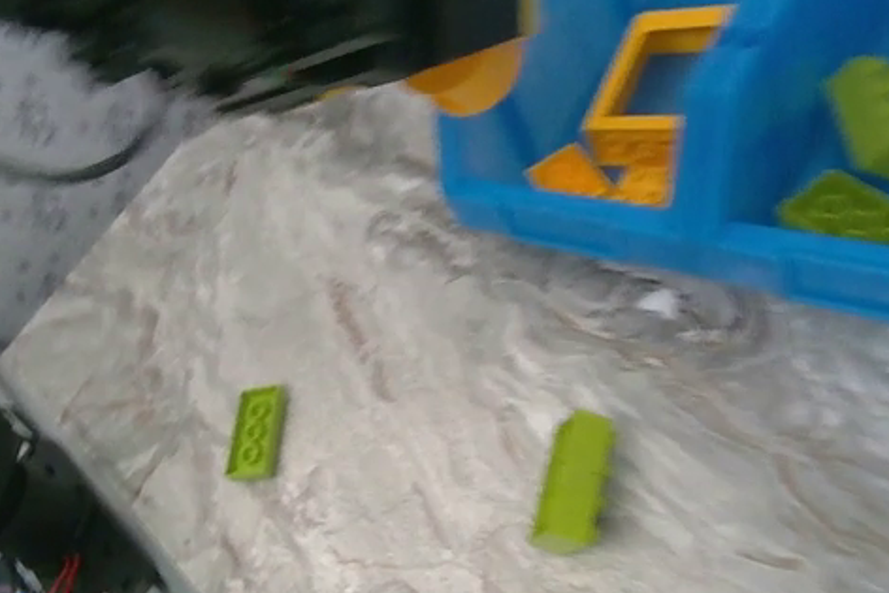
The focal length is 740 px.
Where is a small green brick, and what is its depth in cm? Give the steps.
Pixel: (571, 497)
Edges: (547, 476), (602, 490)
Size in the image = sqrt((602 - 547)**2 + (490 - 476)**2) = 57 px
Real size ~ 2.5 cm
Depth = focal length * real size / size in the image = 740 * 2.5 / 57 = 32.5 cm
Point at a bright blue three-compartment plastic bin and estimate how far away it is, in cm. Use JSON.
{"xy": [820, 4], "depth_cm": 33.7}
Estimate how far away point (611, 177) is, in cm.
43.6
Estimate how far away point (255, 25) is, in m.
0.17
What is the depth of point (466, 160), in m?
0.43
